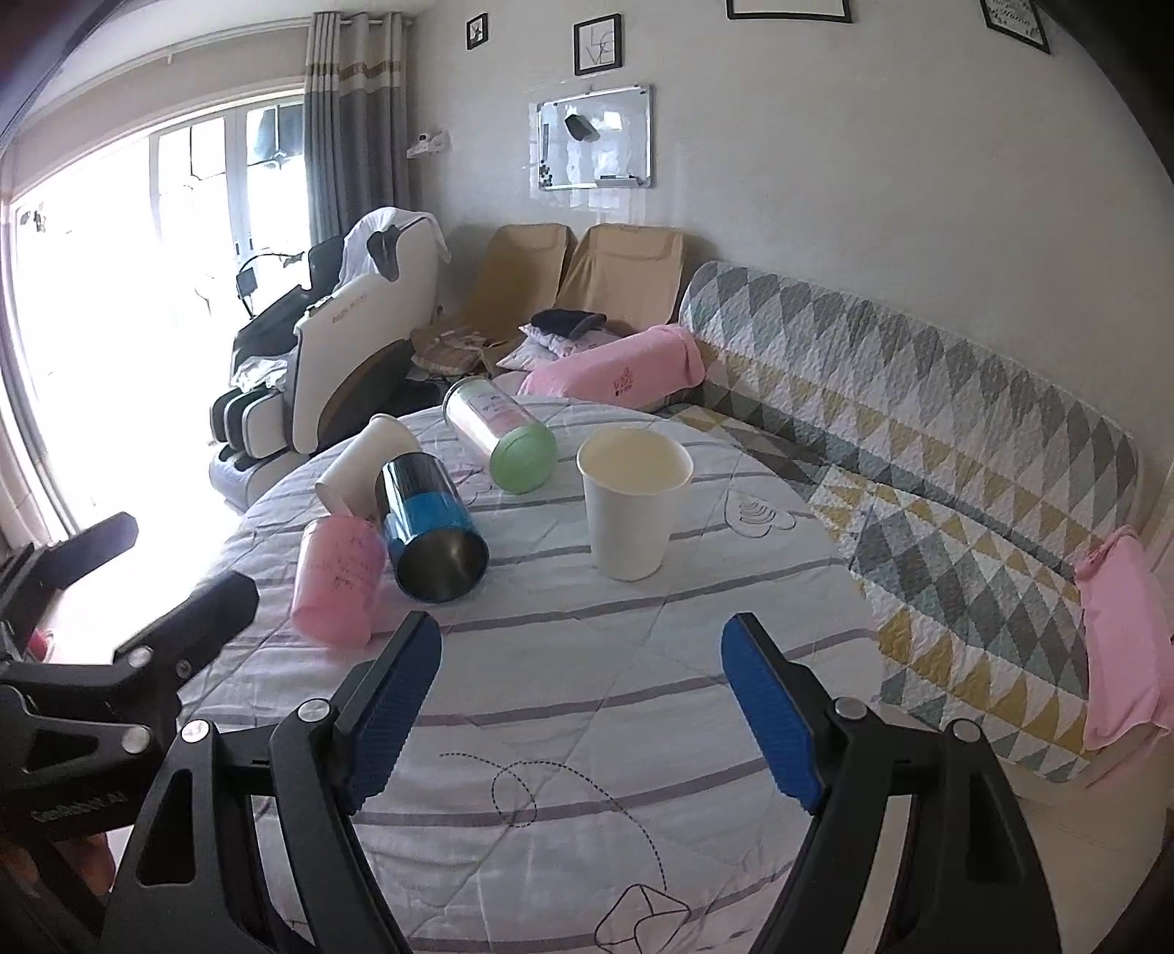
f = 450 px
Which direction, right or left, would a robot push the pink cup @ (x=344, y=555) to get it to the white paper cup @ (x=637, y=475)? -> right
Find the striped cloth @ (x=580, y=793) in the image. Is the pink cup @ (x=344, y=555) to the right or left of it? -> left
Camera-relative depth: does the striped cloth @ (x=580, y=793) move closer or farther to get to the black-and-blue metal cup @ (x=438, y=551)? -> farther
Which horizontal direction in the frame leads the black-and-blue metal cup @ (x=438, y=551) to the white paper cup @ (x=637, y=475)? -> right
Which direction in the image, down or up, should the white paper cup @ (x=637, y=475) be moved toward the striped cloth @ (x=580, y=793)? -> down
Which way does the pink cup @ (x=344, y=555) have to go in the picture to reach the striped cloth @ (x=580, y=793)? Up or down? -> down
